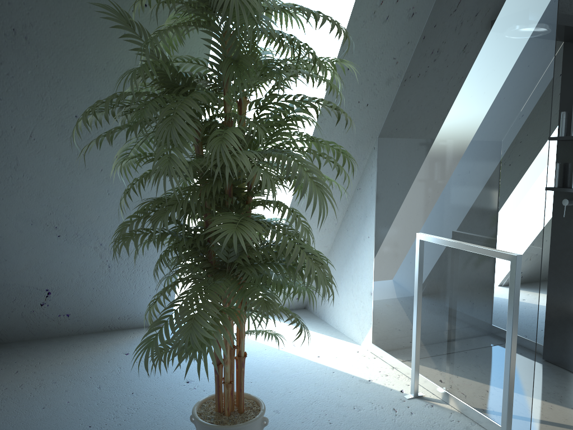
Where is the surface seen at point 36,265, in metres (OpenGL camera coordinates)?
(-1.47, -0.30, -2.92)

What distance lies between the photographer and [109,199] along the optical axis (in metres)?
2.75

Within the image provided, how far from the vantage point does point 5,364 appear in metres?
2.95

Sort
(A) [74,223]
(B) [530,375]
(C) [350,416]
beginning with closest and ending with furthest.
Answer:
(B) [530,375], (C) [350,416], (A) [74,223]

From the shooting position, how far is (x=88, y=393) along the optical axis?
2.59m

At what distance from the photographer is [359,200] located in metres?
3.26

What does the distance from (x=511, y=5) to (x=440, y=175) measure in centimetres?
82

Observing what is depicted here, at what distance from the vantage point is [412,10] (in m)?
2.51

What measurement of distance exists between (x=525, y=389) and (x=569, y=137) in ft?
4.92

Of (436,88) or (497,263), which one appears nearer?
(497,263)

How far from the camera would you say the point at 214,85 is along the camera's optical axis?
1901 millimetres

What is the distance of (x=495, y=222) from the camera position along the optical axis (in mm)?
2190

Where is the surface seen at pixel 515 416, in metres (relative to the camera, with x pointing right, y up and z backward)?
(0.98, -0.86, -2.12)

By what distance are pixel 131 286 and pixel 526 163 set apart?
8.11 ft

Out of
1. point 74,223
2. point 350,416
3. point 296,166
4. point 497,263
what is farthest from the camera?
point 74,223

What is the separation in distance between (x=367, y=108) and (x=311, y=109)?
323 mm

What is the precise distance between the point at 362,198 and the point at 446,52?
108cm

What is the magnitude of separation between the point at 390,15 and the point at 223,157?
60.8 inches

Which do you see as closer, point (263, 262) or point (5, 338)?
point (263, 262)

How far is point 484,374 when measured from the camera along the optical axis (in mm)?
2283

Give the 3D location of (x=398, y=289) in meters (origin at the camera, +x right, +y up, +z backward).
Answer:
(0.65, -0.43, -2.89)

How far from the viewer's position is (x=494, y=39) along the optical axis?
7.09ft

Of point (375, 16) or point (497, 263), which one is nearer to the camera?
point (497, 263)
